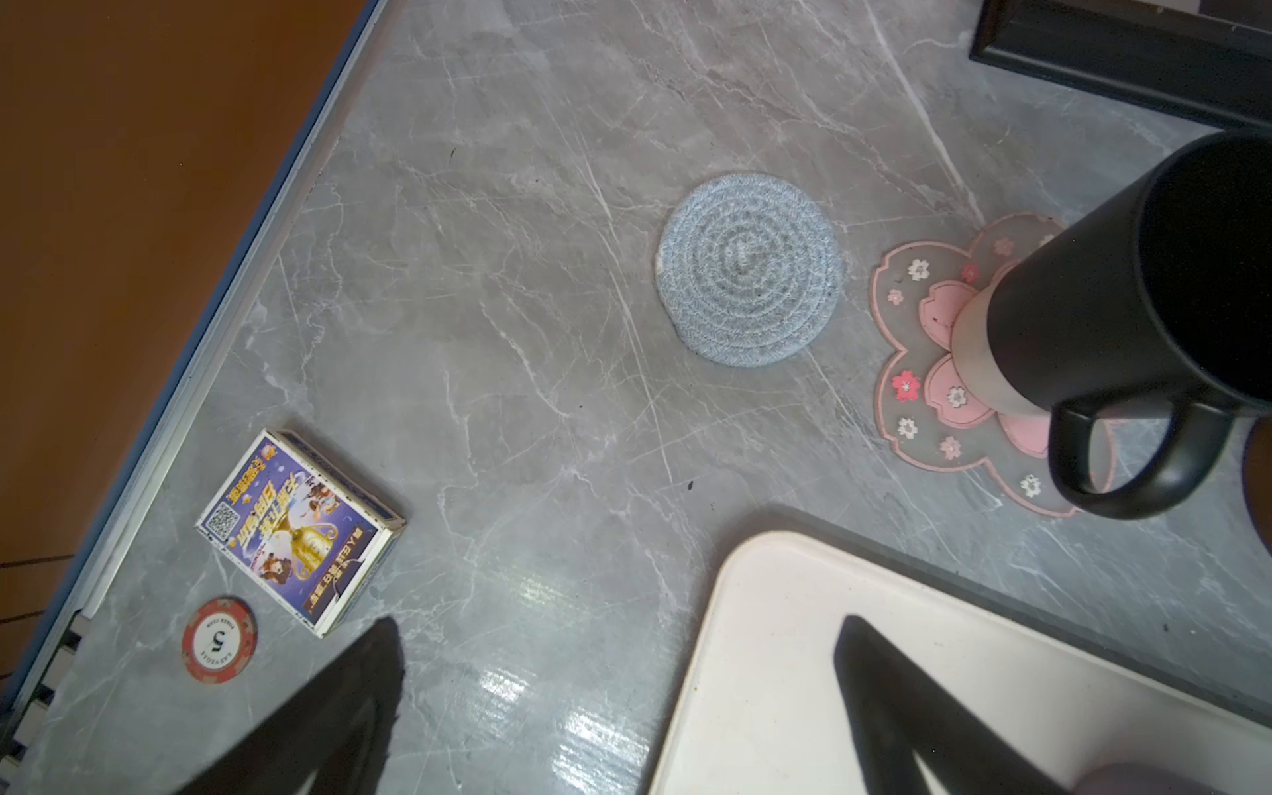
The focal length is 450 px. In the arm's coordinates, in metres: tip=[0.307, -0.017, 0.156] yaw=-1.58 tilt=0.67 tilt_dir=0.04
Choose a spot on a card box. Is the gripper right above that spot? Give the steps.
Card box: pixel (300, 532)
Going straight down, the gripper lands at: (626, 553)
Gap right in the picture ≈ -0.167 m
Gap up in the picture ≈ 0.010 m
Picture right, in the arm's axes = (cos(yaw), sin(yaw)) = (cos(-1.58), sin(-1.58)) = (-0.009, -1.000)
Picture up, in the arm's axes = (-sin(yaw), cos(yaw)) = (1.000, -0.009)
Move = gap right · picture right + gap up · picture up = -0.167 · (-0.009, -1.000) + 0.010 · (1.000, -0.009) = (0.012, 0.167) m
Target = tip + move = (0.307, -0.017) + (0.012, 0.167) = (0.319, 0.150) m
Distance to move = √(0.012² + 0.167²) = 0.167 m
Lined up (within 0.02 m)? 0.167 ≥ 0.02, so no
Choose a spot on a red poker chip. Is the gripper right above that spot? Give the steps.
Red poker chip: pixel (219, 640)
Going straight down, the gripper lands at: (626, 553)
Gap right in the picture ≈ -0.218 m
Gap up in the picture ≈ -0.043 m
Picture right, in the arm's axes = (cos(yaw), sin(yaw)) = (cos(-1.58), sin(-1.58)) = (-0.009, -1.000)
Picture up, in the arm's axes = (-sin(yaw), cos(yaw)) = (1.000, -0.009)
Move = gap right · picture right + gap up · picture up = -0.218 · (-0.009, -1.000) + (-0.043) · (1.000, -0.009) = (-0.041, 0.218) m
Target = tip + move = (0.307, -0.017) + (-0.041, 0.218) = (0.266, 0.201) m
Distance to move = √((-0.041)² + 0.218²) = 0.222 m
Lined up (within 0.02 m)? 0.222 ≥ 0.02, so no
